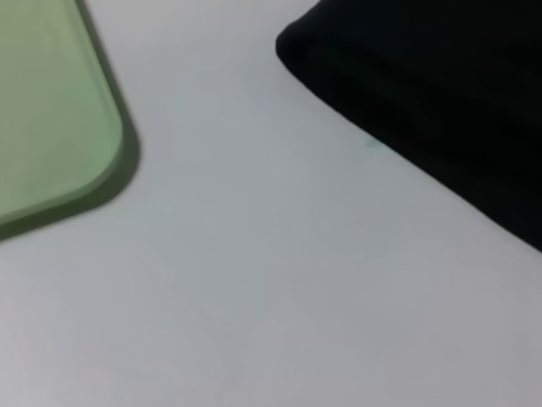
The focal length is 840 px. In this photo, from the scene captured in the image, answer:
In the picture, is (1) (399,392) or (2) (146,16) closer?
(1) (399,392)

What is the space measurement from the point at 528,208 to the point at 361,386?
114mm

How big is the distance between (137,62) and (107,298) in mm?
131

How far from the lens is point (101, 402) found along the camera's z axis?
1.168ft

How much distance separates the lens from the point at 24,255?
388 millimetres

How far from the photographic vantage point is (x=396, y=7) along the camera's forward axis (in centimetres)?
42.5

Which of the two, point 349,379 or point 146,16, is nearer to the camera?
point 349,379

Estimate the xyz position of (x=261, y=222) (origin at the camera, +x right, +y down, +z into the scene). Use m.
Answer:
(-0.005, 0.009, 0.394)

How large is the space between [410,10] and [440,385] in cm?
18.5

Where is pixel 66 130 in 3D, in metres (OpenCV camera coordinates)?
(-0.101, -0.036, 0.417)

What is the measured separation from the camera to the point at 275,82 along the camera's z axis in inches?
17.00

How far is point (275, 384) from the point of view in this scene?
35.8 centimetres

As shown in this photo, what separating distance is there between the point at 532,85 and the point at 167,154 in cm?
17.9

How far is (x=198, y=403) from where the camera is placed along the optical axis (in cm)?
35.5

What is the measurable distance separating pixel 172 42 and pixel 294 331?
171 mm

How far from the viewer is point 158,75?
1.425 feet

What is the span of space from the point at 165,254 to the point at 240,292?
0.039m

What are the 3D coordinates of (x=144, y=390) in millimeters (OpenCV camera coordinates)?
(-53, 78, 358)

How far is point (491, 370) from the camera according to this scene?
0.360 m

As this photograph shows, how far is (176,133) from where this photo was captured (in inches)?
16.46
